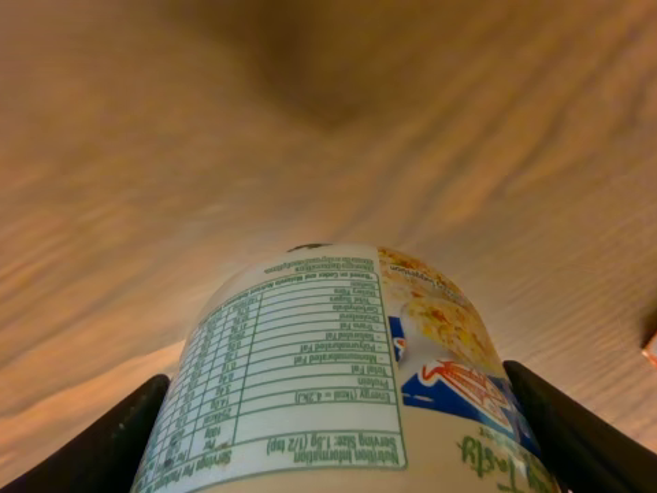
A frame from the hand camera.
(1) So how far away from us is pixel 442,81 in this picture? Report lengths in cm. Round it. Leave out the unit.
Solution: 21
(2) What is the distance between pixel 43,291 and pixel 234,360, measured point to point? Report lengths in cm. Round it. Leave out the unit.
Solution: 20
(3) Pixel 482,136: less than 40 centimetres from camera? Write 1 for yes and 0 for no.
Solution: 1
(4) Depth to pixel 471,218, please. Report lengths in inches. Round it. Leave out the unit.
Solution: 9
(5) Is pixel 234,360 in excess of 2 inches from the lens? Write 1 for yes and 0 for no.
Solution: 1
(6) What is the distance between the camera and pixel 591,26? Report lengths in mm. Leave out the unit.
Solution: 204
